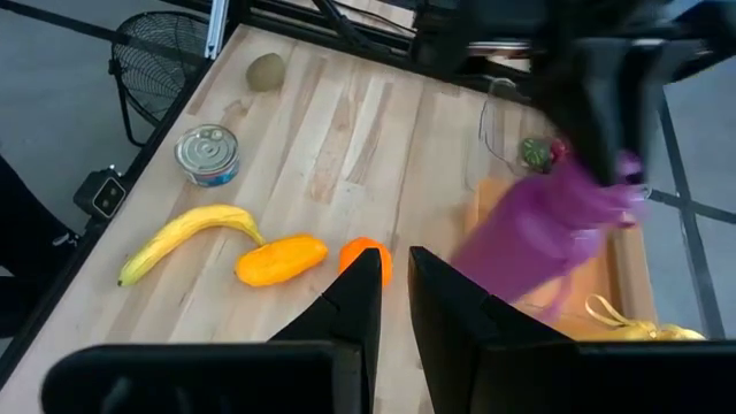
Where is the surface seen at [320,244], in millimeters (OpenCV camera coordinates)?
(-59, 53, 495)

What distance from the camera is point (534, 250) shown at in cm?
24.9

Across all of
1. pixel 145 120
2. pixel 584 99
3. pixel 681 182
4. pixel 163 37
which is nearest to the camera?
pixel 584 99

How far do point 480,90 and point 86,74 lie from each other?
1752 mm

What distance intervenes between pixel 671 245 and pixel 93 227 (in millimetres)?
2144

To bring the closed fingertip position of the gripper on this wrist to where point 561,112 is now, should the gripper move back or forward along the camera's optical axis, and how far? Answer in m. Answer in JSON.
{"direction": "forward", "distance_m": 0.108}

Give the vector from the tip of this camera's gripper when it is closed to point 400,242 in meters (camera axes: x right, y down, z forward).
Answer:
(0.041, 0.038, 0.440)

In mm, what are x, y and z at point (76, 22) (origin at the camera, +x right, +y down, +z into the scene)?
(-1376, -863, 1762)

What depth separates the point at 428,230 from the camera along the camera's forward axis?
565mm

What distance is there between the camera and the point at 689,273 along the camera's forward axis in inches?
64.55

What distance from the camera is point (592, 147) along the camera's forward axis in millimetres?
206

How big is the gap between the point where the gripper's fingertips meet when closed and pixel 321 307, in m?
0.04

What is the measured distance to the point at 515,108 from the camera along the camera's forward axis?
72.2cm

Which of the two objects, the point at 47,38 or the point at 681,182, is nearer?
the point at 47,38

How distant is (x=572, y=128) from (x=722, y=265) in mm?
2138

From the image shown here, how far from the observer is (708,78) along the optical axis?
238.6 cm

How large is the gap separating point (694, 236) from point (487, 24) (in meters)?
2.18

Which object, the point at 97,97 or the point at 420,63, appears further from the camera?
the point at 97,97

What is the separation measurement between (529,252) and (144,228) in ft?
1.57

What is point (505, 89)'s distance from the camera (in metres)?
0.72

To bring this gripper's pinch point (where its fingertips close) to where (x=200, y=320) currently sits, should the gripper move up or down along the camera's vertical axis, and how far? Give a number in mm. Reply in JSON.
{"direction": "down", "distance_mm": 125}

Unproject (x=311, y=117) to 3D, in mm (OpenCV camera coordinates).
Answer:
(-92, -145, 633)

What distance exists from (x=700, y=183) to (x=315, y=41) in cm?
221.7

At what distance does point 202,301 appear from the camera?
0.47 meters

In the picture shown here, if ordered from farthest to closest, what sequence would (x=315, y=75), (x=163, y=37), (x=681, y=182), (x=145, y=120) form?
(x=681, y=182)
(x=145, y=120)
(x=163, y=37)
(x=315, y=75)

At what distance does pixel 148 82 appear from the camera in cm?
130.6

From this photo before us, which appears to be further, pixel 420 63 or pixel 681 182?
pixel 681 182
